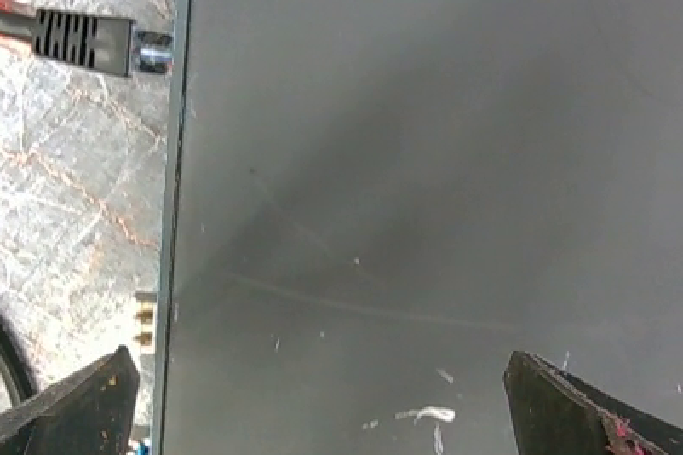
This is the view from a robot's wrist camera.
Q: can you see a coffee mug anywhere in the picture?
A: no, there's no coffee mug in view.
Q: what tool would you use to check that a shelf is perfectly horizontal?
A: a spirit level
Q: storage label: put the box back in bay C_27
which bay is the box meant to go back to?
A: bay C_27
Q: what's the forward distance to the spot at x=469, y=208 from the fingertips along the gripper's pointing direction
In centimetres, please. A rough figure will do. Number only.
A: 4
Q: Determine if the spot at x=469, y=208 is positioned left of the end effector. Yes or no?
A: no
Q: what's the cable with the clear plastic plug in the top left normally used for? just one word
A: networking
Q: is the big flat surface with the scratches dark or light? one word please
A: dark
